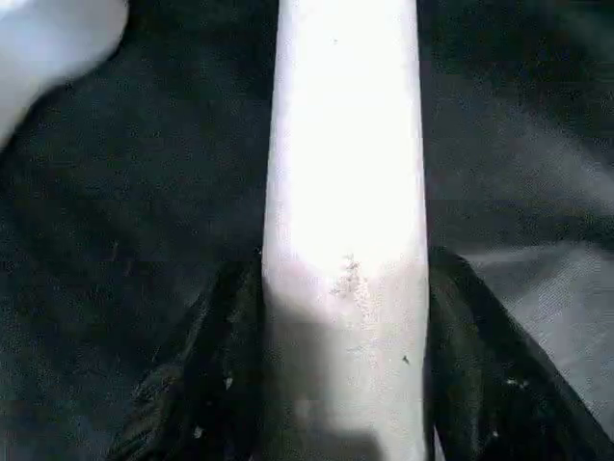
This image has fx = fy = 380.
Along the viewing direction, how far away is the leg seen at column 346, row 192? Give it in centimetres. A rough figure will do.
Looks like 9 centimetres.
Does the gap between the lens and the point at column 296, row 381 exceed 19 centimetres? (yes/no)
No
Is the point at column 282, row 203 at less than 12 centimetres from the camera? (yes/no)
Yes
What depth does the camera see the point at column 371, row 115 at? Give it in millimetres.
It's roughly 91 millimetres from the lens.
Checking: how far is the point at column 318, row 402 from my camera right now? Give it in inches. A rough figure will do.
About 3 inches.
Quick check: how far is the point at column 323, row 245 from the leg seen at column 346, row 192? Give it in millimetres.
roughly 13 millimetres
